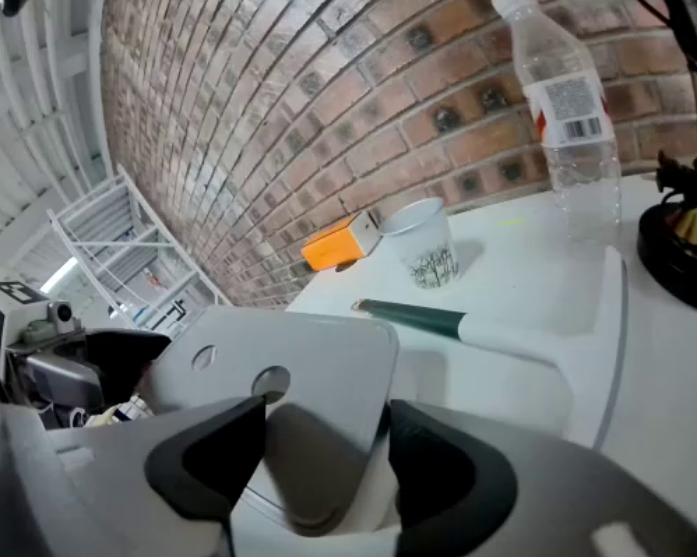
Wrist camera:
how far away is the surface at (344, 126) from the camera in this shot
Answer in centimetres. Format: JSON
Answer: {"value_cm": 37.0}
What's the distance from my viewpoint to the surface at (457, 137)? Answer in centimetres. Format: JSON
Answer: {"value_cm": 29.5}
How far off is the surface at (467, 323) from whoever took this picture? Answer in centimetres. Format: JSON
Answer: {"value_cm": 15.0}
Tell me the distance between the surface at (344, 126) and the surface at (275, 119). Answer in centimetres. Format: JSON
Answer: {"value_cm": 17.7}
